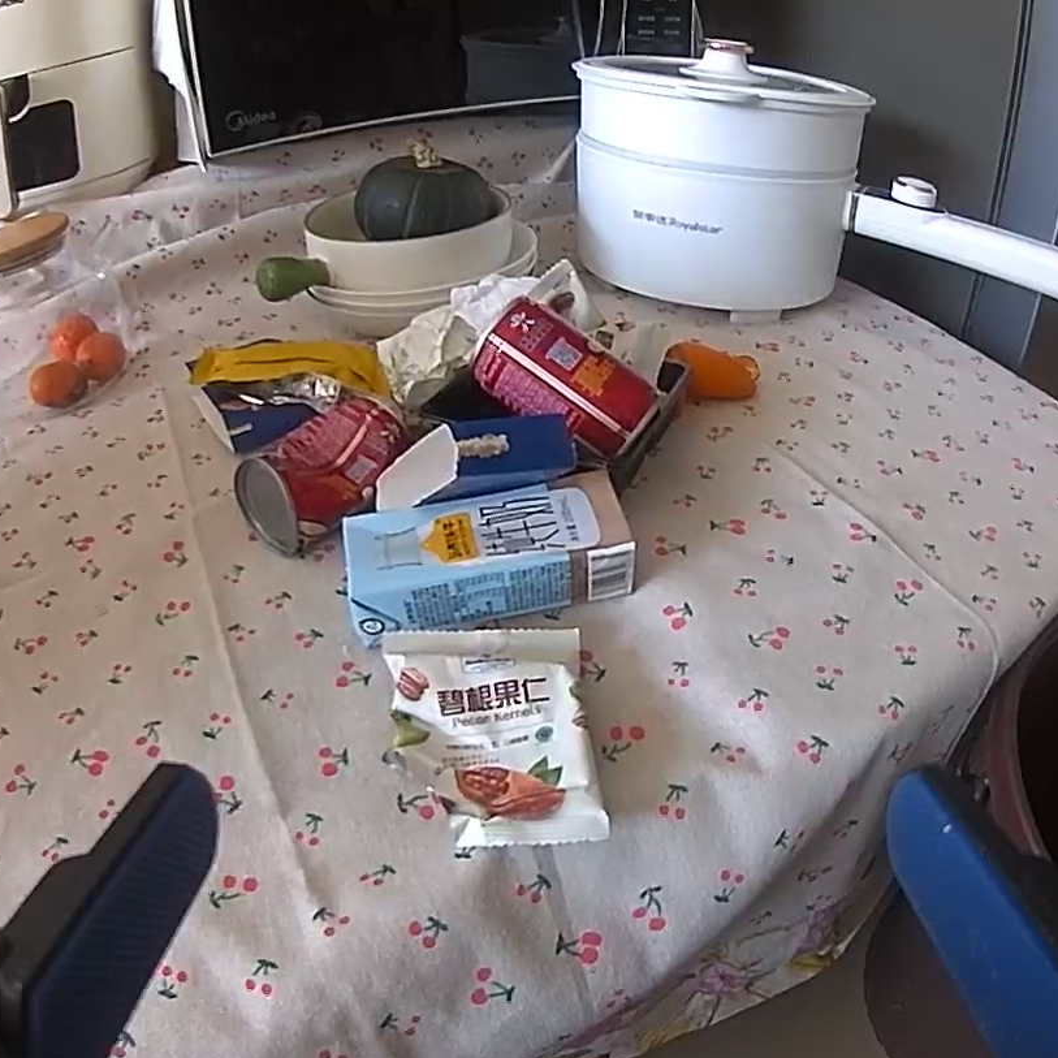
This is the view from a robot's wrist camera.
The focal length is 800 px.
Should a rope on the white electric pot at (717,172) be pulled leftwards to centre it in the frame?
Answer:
yes
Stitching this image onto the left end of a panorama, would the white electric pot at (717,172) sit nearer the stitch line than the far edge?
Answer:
yes
